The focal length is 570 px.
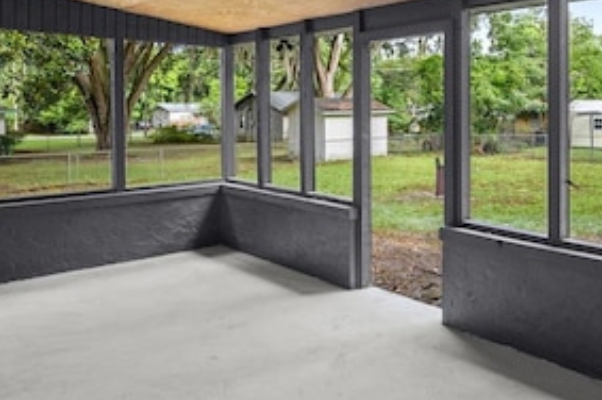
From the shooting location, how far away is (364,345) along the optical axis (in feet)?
14.0

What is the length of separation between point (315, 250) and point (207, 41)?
3.01 m

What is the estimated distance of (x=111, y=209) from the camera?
6761 mm

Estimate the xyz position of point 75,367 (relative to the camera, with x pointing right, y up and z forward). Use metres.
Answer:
(-1.38, -1.02, 4.34)

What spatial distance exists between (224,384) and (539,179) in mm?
2531

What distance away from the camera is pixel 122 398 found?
3.84m

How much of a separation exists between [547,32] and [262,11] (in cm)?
313

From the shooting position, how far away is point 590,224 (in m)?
3.91

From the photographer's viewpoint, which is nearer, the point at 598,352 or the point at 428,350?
the point at 598,352

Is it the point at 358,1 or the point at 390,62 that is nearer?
the point at 358,1

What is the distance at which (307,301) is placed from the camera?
5.34m

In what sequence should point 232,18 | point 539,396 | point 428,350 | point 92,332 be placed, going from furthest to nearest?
point 232,18
point 92,332
point 428,350
point 539,396

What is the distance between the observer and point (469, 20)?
170 inches

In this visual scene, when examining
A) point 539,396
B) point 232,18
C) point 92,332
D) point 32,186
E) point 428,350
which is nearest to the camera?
point 539,396

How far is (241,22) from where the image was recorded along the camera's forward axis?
6.49 meters

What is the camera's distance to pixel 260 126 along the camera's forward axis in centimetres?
683

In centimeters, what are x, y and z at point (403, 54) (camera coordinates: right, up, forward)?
(172, 245, 922)

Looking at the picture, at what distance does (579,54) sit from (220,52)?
4.84 meters

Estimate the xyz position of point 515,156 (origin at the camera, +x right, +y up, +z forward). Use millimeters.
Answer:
(1853, 366, 4662)

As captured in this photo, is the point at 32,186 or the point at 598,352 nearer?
the point at 598,352

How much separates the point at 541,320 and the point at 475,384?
2.20ft

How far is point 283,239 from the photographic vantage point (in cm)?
645

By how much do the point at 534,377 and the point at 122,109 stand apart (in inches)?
201
